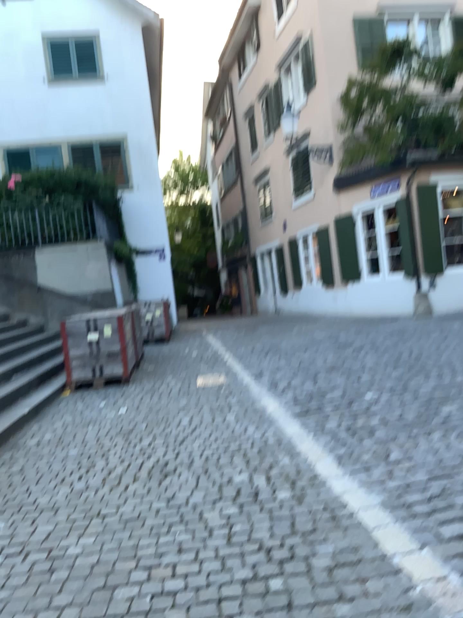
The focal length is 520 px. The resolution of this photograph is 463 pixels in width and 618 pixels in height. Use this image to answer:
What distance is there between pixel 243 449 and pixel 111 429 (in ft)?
4.69

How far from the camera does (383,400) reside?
4570 mm

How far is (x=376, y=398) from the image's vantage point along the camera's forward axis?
4680 mm

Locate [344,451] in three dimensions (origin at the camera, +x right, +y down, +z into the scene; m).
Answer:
(0.78, 1.02, 3.57)

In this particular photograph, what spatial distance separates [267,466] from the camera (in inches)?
138

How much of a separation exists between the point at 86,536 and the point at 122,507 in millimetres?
345

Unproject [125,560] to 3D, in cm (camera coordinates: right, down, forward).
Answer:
(-50, 122, 247)

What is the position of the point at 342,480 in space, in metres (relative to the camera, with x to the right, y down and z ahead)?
(0.67, 1.07, 3.12)

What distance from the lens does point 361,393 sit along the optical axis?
491 centimetres

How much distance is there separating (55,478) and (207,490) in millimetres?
1175

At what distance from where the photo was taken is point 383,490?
291 centimetres

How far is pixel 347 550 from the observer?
7.77ft

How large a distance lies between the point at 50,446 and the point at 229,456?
1.64 m

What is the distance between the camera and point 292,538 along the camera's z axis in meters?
2.53

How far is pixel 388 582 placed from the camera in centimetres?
211

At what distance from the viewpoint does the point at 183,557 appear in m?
2.44
